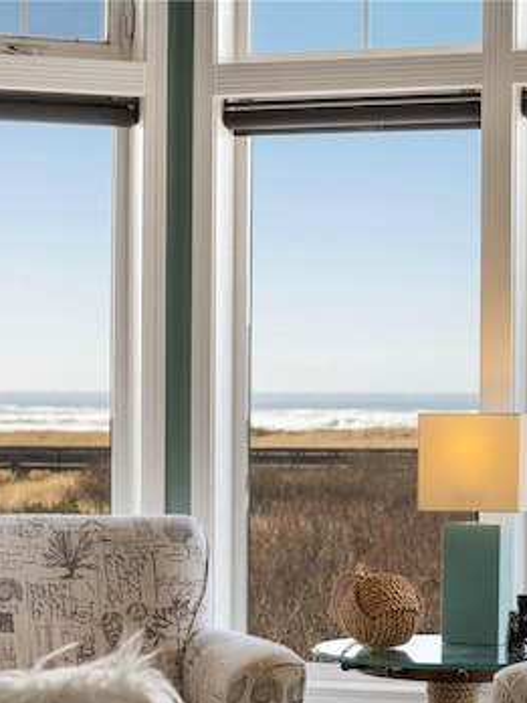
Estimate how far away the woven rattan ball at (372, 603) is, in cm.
390.2
